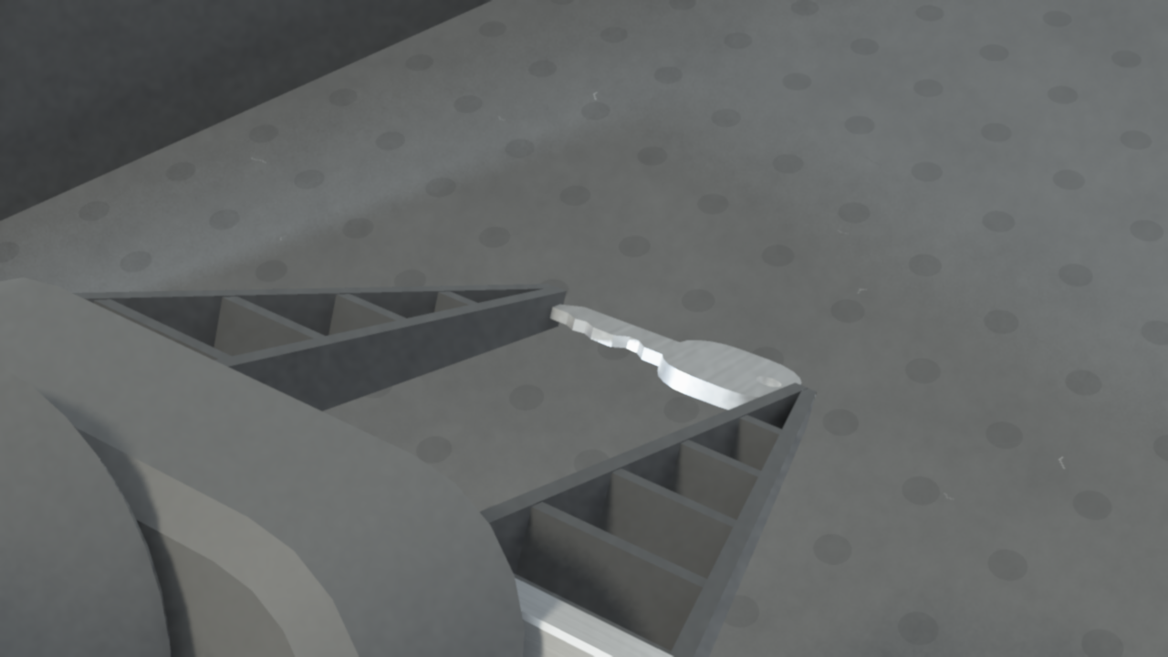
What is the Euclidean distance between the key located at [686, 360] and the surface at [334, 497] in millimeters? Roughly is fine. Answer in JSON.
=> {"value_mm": 118}
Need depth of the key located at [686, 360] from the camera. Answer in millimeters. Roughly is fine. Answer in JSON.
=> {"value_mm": 258}
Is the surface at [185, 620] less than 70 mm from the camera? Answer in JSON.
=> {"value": false}
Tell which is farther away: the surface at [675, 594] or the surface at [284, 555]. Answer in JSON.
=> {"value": "surface at [675, 594]"}
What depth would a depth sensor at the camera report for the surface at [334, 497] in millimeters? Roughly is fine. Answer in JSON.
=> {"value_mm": 146}
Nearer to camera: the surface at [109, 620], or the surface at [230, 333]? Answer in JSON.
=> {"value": "surface at [109, 620]"}
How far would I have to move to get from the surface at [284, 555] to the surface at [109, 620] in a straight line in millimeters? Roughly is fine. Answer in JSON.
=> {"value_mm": 14}
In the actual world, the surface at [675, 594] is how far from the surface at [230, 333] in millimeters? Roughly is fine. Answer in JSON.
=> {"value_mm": 81}
